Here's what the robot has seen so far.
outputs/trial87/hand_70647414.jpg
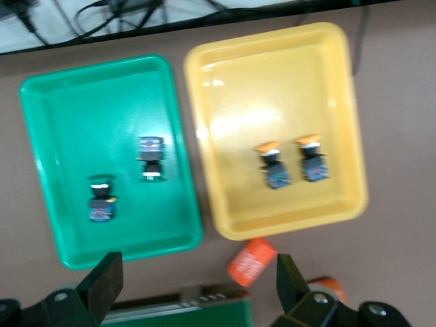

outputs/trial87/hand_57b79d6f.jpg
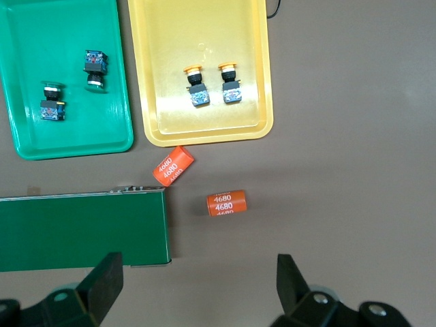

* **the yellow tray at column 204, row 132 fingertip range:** 41.9cm
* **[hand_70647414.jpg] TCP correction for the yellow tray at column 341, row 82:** right: 21.8cm, up: 16.5cm
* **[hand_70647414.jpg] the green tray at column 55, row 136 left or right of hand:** left
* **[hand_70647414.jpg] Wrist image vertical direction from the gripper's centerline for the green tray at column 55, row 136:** up
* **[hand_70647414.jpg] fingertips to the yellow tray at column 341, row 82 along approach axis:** 29.7cm
